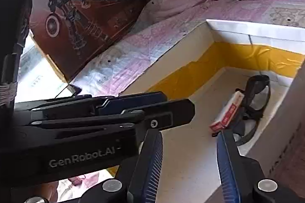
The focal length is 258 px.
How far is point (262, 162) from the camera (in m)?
0.244
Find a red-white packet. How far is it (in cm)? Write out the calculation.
Pixel: (227, 110)
Opposite edges: (212, 134), (242, 93)
Size in pixels = √((242 - 212)² + (134 - 93)²) = 51 px
True size ≈ 8.3 cm
Depth = focal length × true size / size in pixels = 258 × 8.3 / 51 = 42.0 cm
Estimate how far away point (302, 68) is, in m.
0.281
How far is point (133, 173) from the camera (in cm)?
8.6
